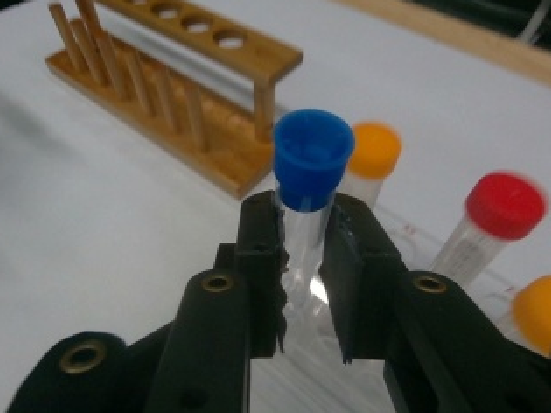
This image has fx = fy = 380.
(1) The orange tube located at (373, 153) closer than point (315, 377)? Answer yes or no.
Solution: Yes
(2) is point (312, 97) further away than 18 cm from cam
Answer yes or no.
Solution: Yes
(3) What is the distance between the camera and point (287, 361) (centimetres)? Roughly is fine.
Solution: 21
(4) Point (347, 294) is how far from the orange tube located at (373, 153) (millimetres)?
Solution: 71
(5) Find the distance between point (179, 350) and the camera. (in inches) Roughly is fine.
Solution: 2
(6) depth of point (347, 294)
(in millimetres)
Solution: 81
